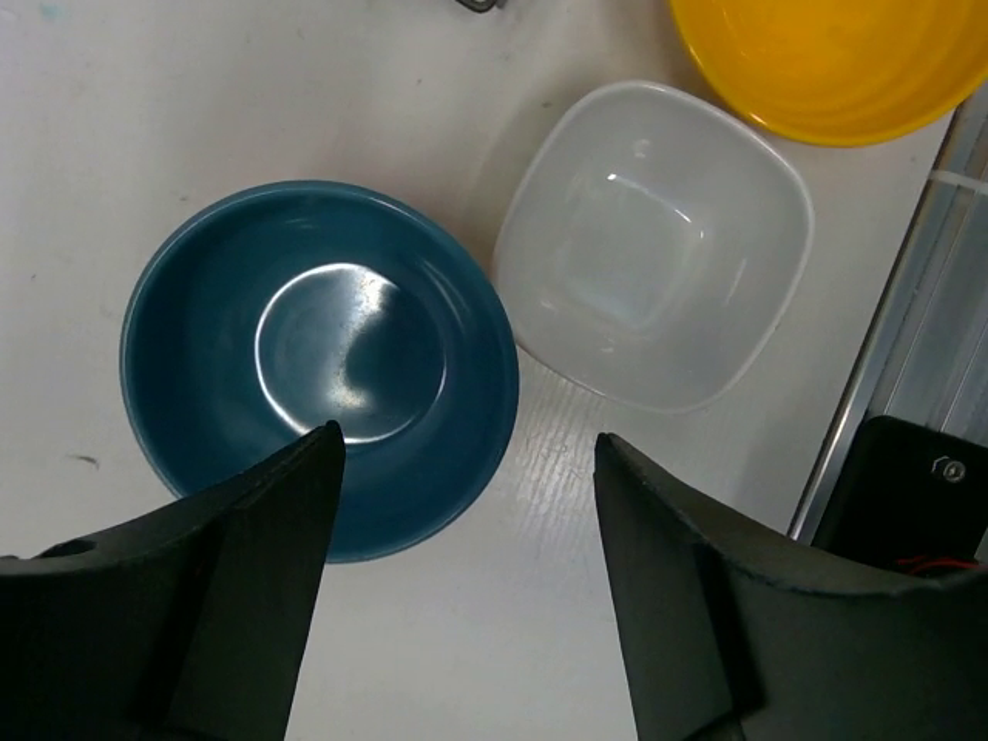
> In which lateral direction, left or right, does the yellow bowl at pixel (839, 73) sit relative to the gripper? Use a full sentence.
Relative to the end effector, the yellow bowl at pixel (839, 73) falls on the right.
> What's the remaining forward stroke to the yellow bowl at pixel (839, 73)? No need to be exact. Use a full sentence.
Along the tool axis, the yellow bowl at pixel (839, 73) sits beyond the tool tip by 6 in.
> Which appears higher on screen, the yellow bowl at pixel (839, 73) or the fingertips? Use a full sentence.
The yellow bowl at pixel (839, 73) is higher in the picture.
